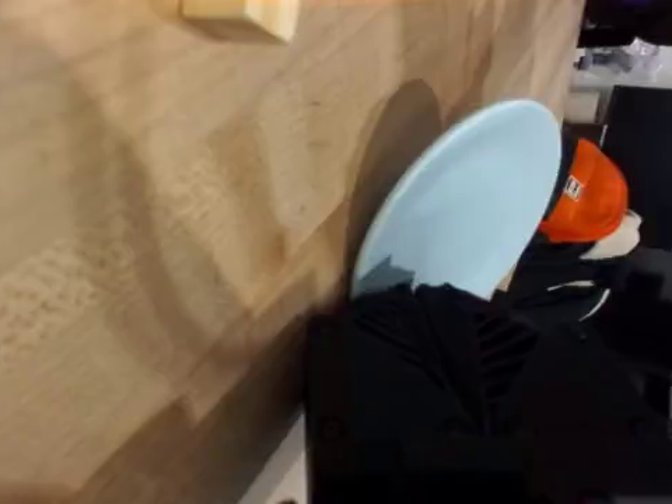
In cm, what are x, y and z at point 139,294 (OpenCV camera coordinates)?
(-3.7, 0.8, 9.3)

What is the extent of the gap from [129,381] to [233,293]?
33 millimetres

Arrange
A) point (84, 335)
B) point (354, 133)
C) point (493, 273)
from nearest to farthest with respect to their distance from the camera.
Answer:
point (84, 335)
point (354, 133)
point (493, 273)

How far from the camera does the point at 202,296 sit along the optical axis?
11.0 cm

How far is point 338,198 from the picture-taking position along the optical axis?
0.16 metres

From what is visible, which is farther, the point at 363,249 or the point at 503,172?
the point at 503,172

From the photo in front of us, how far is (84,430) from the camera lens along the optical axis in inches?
3.45

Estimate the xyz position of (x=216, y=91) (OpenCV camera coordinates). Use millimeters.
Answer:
(-24, -32, 100)

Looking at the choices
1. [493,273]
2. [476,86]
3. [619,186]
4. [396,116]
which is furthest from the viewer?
[619,186]

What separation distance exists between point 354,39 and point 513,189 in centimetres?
9.4

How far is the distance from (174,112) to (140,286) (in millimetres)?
33

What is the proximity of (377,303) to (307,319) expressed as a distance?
2.7cm

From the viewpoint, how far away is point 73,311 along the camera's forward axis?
80mm

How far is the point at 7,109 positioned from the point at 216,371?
7.5 centimetres

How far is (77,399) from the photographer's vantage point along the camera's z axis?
8.4 cm

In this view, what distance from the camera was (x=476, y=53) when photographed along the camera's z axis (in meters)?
0.28

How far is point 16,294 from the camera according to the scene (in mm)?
70

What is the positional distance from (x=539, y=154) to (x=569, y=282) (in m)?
1.59

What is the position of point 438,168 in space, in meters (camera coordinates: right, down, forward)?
(0.035, -0.029, 0.180)

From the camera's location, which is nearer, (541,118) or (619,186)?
(541,118)

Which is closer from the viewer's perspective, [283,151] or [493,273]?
[283,151]

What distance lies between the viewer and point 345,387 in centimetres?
13.8

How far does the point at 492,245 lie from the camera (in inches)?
8.52
